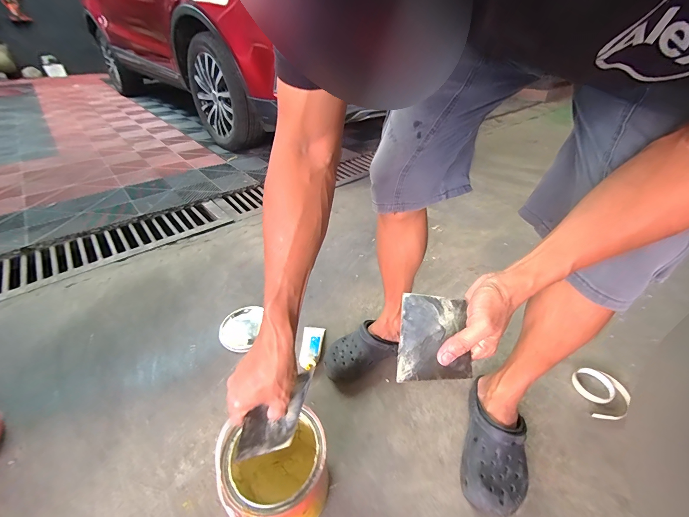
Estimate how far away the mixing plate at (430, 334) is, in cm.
38.2
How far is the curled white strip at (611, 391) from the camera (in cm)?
70.2
